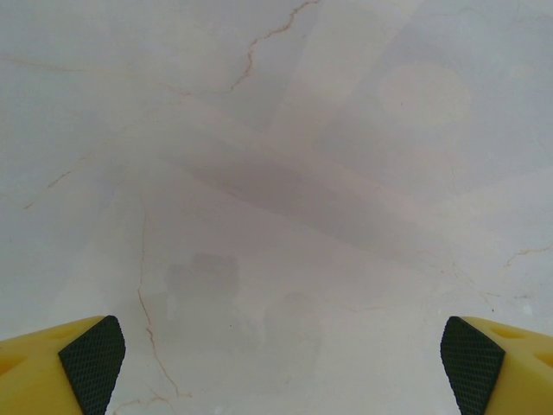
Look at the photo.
distance from camera to the spot at pixel [505, 86] (centimetres)? Round it. Say it as you would aloud.
Twenty-two centimetres
How far from the spot at pixel [130, 157] is the spot at pixel [124, 93] (centimetres)? Round it. Say it as you would aloud.
Three centimetres
Give me the range from the camera to the spot at pixel [124, 93]. (in centimetres) Round it. Say it as you would aloud.
Sixteen centimetres
Which one is closer to the lens, the spot at pixel [31, 347] or the spot at pixel [130, 93], in this image?
The spot at pixel [31, 347]
What's the distance from my viewpoint to the spot at pixel [130, 157] (centimetres)? Round it. Say it as you would aloud.
Sixteen centimetres
Give me the depth of the spot at pixel [342, 275]. (in centimetres) Round it. Say it as you would aloud.
Seventeen centimetres
Let me know the depth of the spot at pixel [168, 246]. (in centimetres) Round it. Say it as you would aloud.
Fifteen centimetres
